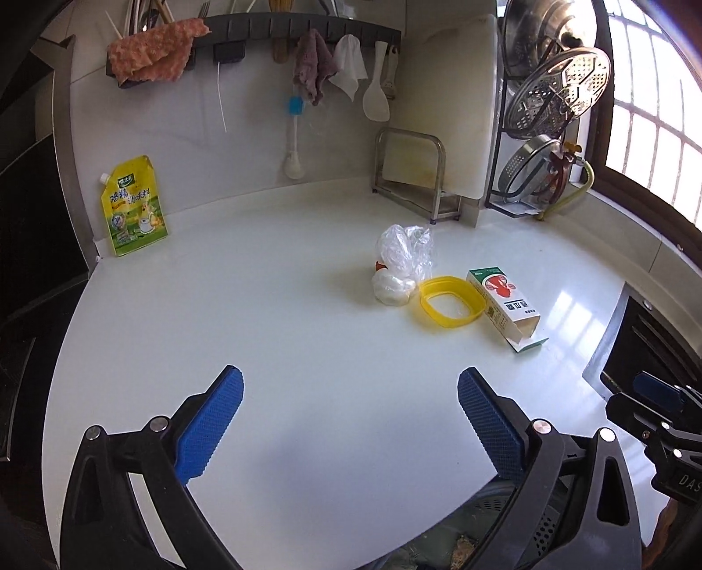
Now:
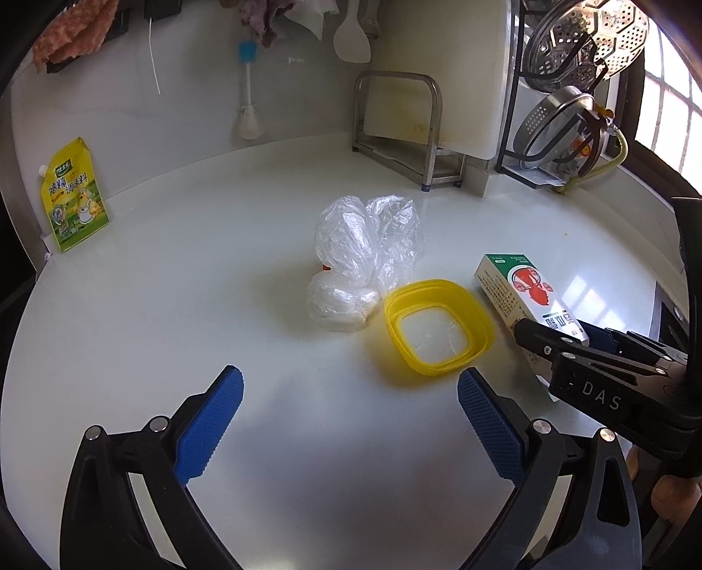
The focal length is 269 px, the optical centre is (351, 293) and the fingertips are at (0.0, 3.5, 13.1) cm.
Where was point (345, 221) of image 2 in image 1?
[397, 238]
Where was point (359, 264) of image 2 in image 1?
[406, 262]
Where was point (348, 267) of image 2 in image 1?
[400, 264]
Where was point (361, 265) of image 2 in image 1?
[406, 263]
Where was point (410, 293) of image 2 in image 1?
[433, 284]
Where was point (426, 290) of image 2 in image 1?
[443, 283]
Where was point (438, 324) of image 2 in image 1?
[452, 302]
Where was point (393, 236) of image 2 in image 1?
[418, 251]
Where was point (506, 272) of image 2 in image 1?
[481, 279]
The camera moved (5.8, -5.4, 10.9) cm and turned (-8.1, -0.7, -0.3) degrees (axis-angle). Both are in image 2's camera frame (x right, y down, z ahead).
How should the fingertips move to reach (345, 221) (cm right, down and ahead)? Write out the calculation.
In image 1: (397, 238)
Lens distortion: small
Without the rotation = (397, 238) rotated by (8.1, 0.7, 0.3) degrees = (403, 197)
Parallax in x = 403 - 345 = 58 px
Pixels from centre = 403 - 351 = 52 px
Depth = (focal length * move right - pixels from centre * move ahead) / parallax = (269 * 5.8 - 52 * 10.9) / 58 = (1560.2 - 566.8) / 58 = 993.4 / 58 = 17.1 cm
Right of the camera = (x - centre x) * depth / focal length = (345 - 351) * 17.1 / 269 = -0.4 cm
Down from the camera = (y - centre y) * depth / focal length = (221 - 293) * 17.1 / 269 = -4.6 cm
From the fingertips = (right, down, depth) - fingertips = (-0.4, -4.6, 17.1) - (0.0, 3.5, 13.1) = (-0.4, -8.1, 4.0) cm
Between the fingers? no
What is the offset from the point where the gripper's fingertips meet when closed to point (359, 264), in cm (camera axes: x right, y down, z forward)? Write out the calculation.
In image 1: (406, 262)
Lens distortion: small
Without the rotation = (406, 262) rotated by (8.1, 0.7, 0.3) degrees = (411, 223)
Parallax in x = 411 - 359 = 52 px
Pixels from centre = 411 - 351 = 60 px
Depth = (focal length * move right - pixels from centre * move ahead) / parallax = (269 * 5.8 - 60 * 10.9) / 52 = (1560.2 - 654) / 52 = 906.2 / 52 = 17.4 cm
Right of the camera = (x - centre x) * depth / focal length = (359 - 351) * 17.4 / 269 = 0.5 cm
Down from the camera = (y - centre y) * depth / focal length = (264 - 293) * 17.4 / 269 = -1.9 cm
From the fingertips = (right, down, depth) - fingertips = (0.5, -1.9, 17.4) - (0.0, 3.5, 13.1) = (0.5, -5.4, 4.3) cm
Between the fingers? no
